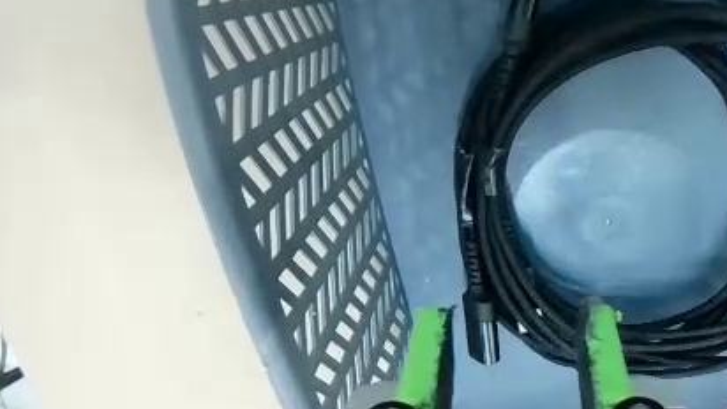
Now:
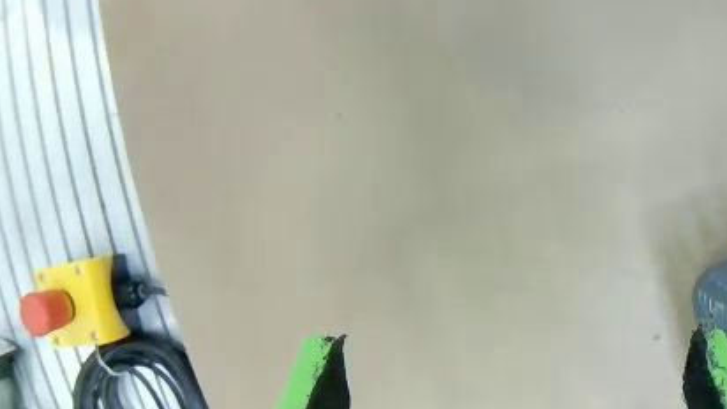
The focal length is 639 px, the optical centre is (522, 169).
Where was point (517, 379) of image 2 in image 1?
[134, 60]
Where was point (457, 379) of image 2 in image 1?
[80, 56]
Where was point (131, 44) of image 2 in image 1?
out of view
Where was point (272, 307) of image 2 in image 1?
out of view
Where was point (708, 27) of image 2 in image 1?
out of view
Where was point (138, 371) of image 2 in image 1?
out of view
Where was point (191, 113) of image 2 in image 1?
out of view
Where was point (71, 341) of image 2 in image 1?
out of view
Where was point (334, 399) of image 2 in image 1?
on the gripper
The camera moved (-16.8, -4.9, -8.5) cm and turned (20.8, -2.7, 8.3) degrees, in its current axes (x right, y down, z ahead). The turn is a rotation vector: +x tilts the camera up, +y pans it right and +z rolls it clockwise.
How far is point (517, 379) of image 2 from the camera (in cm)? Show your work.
In image 1: (134, 60)
Lens distortion: too large to triangulate
Estimated depth ≈ 35.1 cm
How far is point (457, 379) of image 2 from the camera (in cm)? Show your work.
In image 1: (80, 56)
Lens distortion: too large to triangulate
Estimated depth ≈ 35.2 cm
